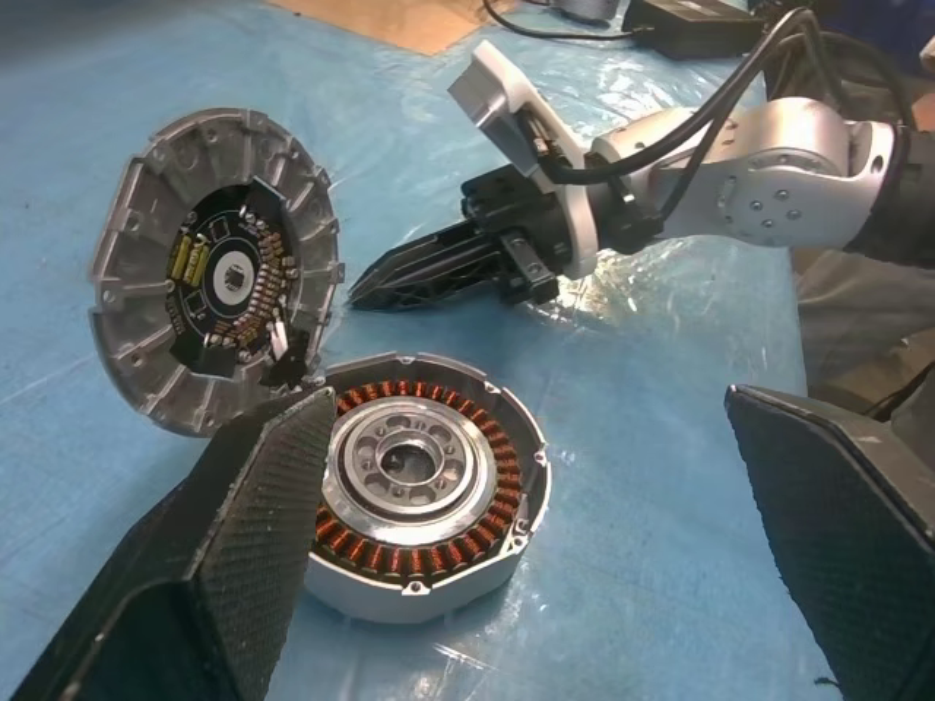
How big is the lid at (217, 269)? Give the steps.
True size: about 9.0 cm
Endpoints: (170, 428), (265, 113)
Size in pixels = sqrt((265 - 170)^2 + (428 - 113)^2) = 329 px
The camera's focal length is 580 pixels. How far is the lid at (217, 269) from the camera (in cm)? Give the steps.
Depth = focal length * true size / size in pixels = 580 * 9.0 / 329 = 15.9 cm
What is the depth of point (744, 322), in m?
0.33
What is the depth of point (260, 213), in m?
0.17
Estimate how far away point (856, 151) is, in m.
0.25
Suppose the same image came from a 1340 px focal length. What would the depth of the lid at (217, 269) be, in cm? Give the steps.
Depth = focal length * true size / size in pixels = 1340 * 9.0 / 329 = 36.7 cm
